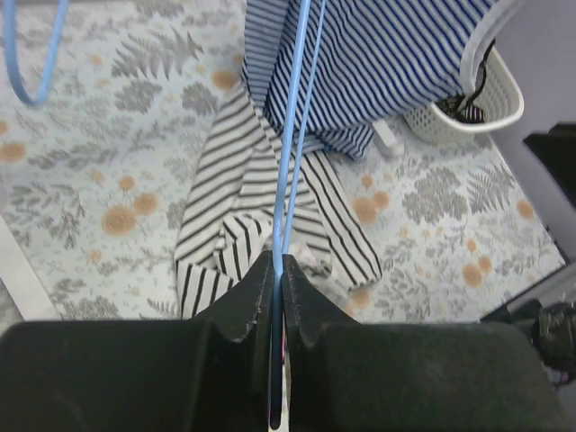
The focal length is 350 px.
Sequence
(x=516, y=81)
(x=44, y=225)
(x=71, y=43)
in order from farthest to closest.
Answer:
1. (x=516, y=81)
2. (x=71, y=43)
3. (x=44, y=225)

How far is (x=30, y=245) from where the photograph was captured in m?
0.417

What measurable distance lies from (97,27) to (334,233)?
489 millimetres

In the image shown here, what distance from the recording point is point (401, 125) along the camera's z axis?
66.6 centimetres

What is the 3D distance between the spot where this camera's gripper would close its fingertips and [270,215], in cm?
34.4

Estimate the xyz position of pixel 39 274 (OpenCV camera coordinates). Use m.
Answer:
(-0.284, 0.065, 0.409)

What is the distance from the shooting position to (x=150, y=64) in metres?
0.550

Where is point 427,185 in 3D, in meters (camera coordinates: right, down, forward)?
(0.265, -0.060, 0.634)

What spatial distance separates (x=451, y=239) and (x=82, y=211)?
22.59 inches

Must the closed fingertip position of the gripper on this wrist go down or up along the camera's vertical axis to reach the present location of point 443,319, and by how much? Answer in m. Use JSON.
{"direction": "down", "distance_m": 0.139}

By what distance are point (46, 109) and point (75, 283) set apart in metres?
0.248

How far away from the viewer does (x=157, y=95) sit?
21.07 inches

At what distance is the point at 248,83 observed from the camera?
532mm

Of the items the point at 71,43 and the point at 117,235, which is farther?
the point at 71,43

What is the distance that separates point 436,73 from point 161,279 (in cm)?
42.1

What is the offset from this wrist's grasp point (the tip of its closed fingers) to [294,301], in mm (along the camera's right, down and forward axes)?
(5, 3, -60)

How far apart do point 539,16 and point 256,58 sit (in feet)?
1.782

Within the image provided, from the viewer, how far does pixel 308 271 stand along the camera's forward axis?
493mm

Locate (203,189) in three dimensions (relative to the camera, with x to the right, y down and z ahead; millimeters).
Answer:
(-109, -42, 500)

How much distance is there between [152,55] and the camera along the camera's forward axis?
55.7cm

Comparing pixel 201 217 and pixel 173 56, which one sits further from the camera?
pixel 173 56

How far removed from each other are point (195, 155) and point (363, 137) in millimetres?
284

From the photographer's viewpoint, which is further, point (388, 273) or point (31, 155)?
point (388, 273)

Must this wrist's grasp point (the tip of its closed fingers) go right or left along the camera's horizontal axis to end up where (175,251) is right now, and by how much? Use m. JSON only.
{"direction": "left", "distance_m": 0.135}

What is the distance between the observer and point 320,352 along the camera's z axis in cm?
4.4

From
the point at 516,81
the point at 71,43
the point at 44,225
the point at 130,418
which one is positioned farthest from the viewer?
the point at 516,81

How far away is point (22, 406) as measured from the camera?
0.097 feet
